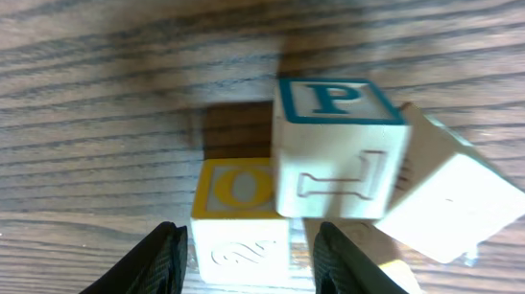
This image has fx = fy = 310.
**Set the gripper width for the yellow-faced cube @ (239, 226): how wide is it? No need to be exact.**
3 centimeters

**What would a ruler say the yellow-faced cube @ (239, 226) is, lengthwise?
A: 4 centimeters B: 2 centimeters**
A: 4 centimeters

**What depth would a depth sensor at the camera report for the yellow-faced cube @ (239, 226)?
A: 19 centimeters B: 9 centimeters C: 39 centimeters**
B: 9 centimeters

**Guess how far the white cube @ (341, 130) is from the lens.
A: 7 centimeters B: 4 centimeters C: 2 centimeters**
A: 7 centimeters

